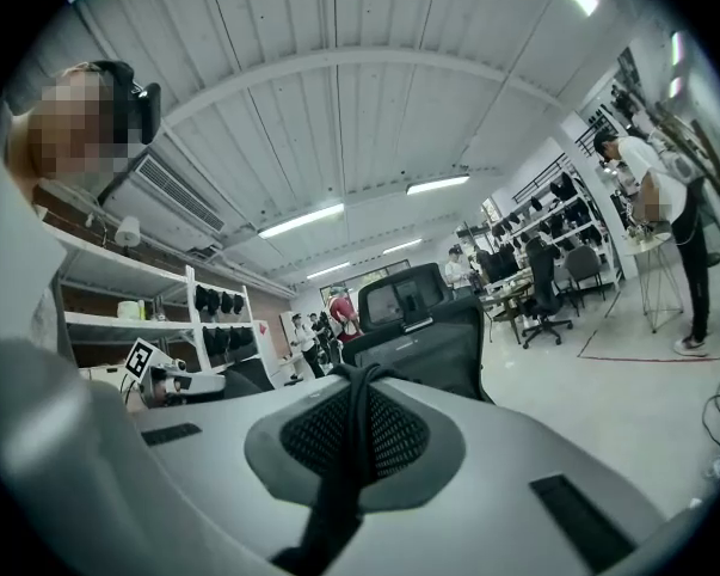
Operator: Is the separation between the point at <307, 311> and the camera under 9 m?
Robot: Yes
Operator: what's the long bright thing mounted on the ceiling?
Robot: a tube light
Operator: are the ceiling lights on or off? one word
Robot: On
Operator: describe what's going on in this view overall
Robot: Fisheye view of a white workshop or lab with a curved ceiling and shelves along both sides. Several people are standing around, including one at a small table on the right and one close to the camera on the left with a blurred face. A smooth grey surface with a dark mesh panel and a black strap fills the foreground.
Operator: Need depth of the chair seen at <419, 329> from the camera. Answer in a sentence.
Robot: I'd say 0.46 m.
